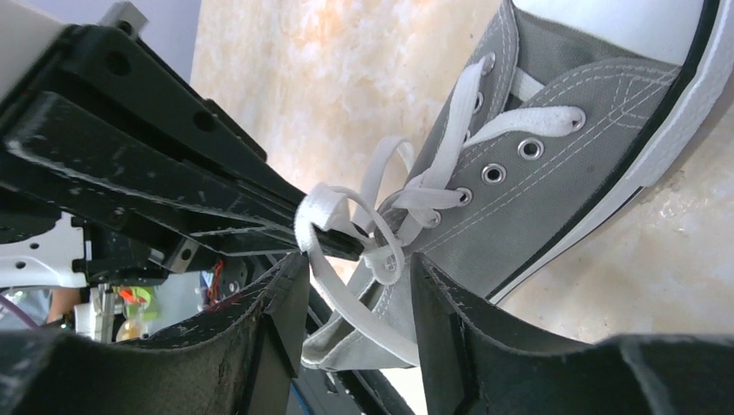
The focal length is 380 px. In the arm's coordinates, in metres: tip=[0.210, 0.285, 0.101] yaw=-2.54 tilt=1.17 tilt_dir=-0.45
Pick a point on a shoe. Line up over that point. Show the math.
Shoe: pixel (589, 86)
Going straight down, the gripper lands at: (391, 259)
Offset right in the picture ≈ 0.073 m
Offset up in the picture ≈ 0.062 m
Picture right, in the arm's axes = (cos(yaw), sin(yaw)) = (cos(-2.54), sin(-2.54)) = (-0.824, -0.566)
Picture up, in the arm's axes = (-sin(yaw), cos(yaw)) = (0.566, -0.824)
Move = offset right * picture right + offset up * picture up = 0.073 * (-0.824, -0.566) + 0.062 * (0.566, -0.824) = (-0.025, -0.092) m
Goal = tip + move = (0.210, 0.285) + (-0.025, -0.092) = (0.185, 0.193) m
Length of the move = sqrt((-0.025)^2 + (-0.092)^2) = 0.095 m
Lined up before moving (within 0.02 m)? 0.095 >= 0.02, so no
